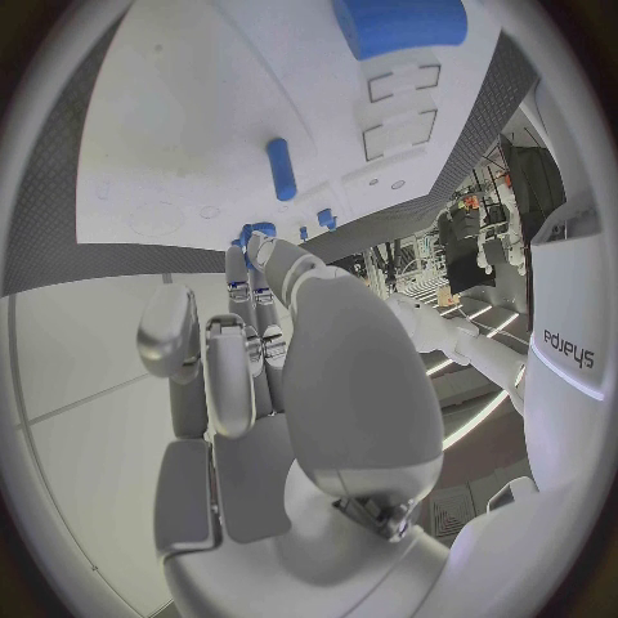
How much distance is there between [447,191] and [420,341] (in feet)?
0.969

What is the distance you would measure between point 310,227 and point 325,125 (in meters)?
0.198

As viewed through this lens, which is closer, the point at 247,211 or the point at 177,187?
the point at 177,187

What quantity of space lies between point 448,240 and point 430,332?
183.5 cm

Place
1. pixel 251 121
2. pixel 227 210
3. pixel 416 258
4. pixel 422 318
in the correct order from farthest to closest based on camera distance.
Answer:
pixel 416 258, pixel 422 318, pixel 227 210, pixel 251 121

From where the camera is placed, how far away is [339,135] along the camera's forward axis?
115mm

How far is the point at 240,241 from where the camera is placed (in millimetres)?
266

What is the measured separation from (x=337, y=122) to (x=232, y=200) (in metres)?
0.125

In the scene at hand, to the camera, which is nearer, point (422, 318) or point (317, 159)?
point (317, 159)

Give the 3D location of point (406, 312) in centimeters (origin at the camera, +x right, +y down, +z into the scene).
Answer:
(25.0, 0.8, 37.8)

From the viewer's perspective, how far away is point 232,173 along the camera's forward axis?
13.0cm

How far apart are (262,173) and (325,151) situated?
0.198 feet

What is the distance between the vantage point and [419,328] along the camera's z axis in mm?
382

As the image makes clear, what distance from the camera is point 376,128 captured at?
0.347 feet

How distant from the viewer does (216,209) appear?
175 mm

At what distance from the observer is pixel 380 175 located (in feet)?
0.599

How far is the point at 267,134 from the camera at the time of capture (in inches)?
4.05

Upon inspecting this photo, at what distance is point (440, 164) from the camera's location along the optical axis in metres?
0.156

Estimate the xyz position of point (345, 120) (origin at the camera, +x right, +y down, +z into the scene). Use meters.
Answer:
(0.032, -0.113, 0.099)

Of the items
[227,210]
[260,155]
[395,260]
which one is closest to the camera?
[260,155]

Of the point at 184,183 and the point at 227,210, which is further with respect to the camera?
the point at 227,210

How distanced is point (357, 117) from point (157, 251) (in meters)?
0.287

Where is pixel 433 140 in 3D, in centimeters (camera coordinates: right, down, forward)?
(13.6, -14.0, 11.8)
